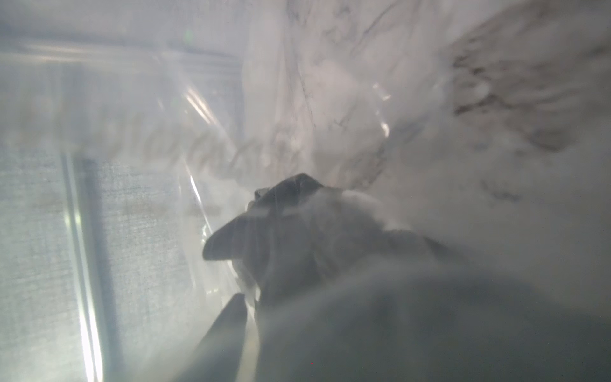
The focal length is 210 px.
In the comparison between the surface at (x=112, y=55) and the surface at (x=520, y=236), the closer to the camera is the surface at (x=520, y=236).
Relative to the camera, the surface at (x=364, y=21) sits at a depth of 11.1 centimeters.
The surface at (x=97, y=90) lies at roughly 49.3 centimeters from the camera.
